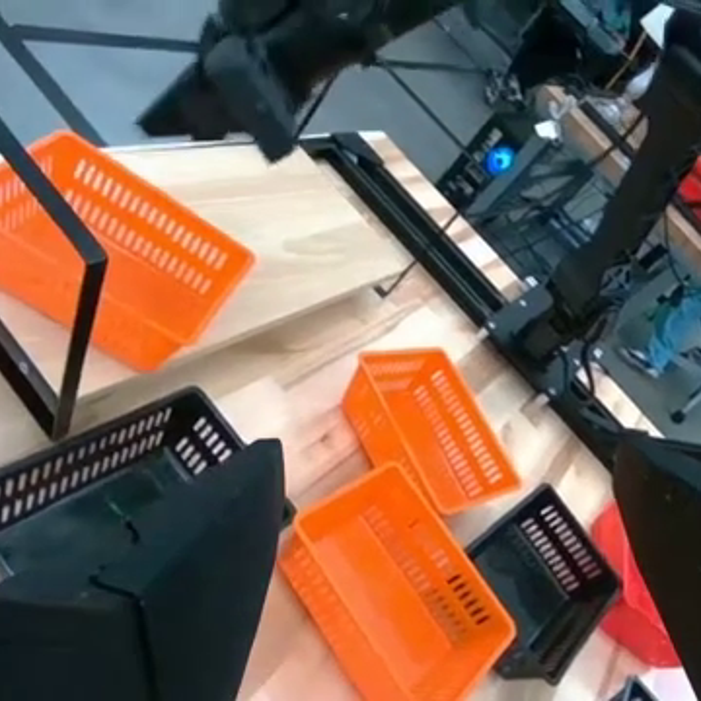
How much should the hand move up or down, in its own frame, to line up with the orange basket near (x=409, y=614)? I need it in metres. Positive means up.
-0.291
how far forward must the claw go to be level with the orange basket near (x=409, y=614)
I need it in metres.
0.286
